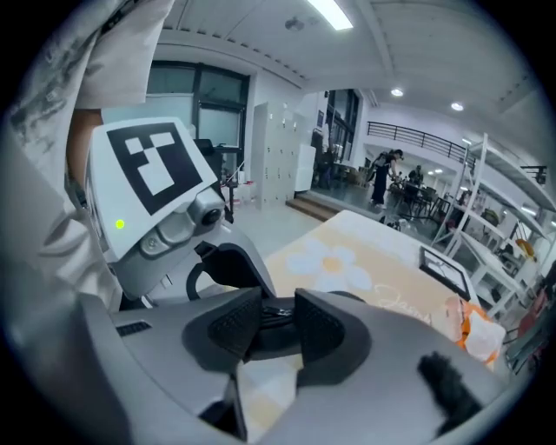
In this picture, how far from the camera is the surface at (234, 178)? Use a full sentence.
The range from the camera to the surface at (234, 178) is 7.5 ft.
What's the camera's distance to the surface at (348, 140)? Use a full sentence.
The depth of the surface at (348, 140) is 12.9 ft.
Which of the two, the surface at (347, 186) or the surface at (265, 143), is further from the camera? Use a full sentence.
Of the surface at (347, 186) and the surface at (265, 143), the more remote from the camera is the surface at (347, 186).
